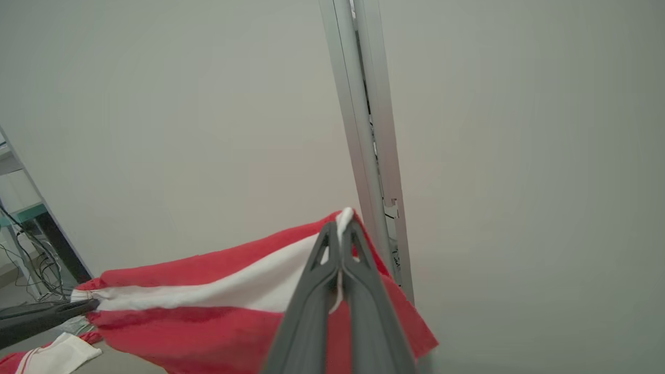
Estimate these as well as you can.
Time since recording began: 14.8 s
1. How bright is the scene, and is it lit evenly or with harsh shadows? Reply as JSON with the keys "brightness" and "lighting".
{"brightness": "moderate", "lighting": "even"}
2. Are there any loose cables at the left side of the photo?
Yes, there are.
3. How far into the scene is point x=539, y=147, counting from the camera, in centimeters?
31.3 cm
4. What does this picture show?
A gripper in the foreground and another dark tool at the left hold up a red and white cloth in front of pale grey panels.
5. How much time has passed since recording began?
14.8 seconds have passed since recording began.
